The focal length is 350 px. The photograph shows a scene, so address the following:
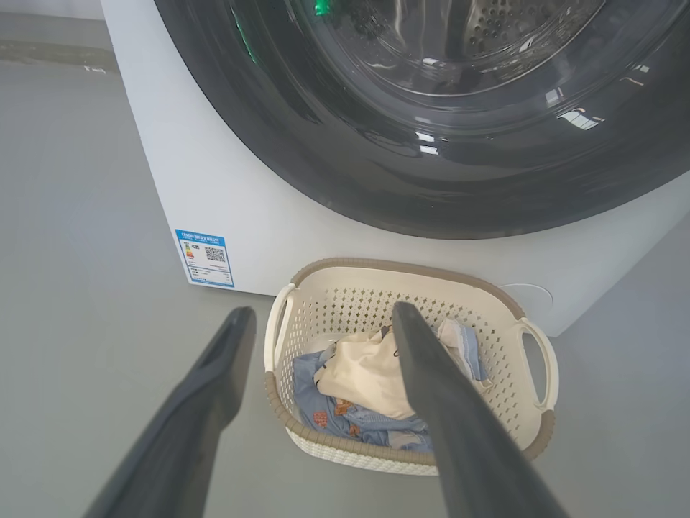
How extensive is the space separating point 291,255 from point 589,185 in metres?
0.319

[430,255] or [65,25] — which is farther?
[65,25]

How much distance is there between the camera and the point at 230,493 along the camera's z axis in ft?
1.254

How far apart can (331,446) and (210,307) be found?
305 mm

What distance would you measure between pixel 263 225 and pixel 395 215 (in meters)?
0.163

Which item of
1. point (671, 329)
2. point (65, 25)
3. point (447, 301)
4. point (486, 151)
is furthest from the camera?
point (65, 25)

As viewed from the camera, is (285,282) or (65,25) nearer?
(285,282)

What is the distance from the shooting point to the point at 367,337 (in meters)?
0.431

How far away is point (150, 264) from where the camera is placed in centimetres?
56.4

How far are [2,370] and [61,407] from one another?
104mm

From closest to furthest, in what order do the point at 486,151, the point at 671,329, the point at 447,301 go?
the point at 486,151 → the point at 447,301 → the point at 671,329

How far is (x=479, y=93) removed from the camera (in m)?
0.325

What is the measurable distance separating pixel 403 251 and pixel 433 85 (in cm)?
18.6

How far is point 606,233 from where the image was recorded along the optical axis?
38.5 centimetres

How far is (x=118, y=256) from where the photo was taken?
0.568 m

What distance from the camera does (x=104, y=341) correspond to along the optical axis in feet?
1.553

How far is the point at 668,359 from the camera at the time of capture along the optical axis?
0.561 m

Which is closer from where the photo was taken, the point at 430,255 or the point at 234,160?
the point at 234,160

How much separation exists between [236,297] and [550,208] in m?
0.427

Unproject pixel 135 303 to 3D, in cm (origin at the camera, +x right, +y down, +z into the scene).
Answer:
(-30.9, 6.6, 51.5)

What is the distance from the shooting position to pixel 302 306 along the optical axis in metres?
0.438

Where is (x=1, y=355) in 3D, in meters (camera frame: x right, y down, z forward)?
(-0.450, 0.127, 0.439)

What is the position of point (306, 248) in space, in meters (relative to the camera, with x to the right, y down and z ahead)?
(-0.047, -0.013, 0.443)
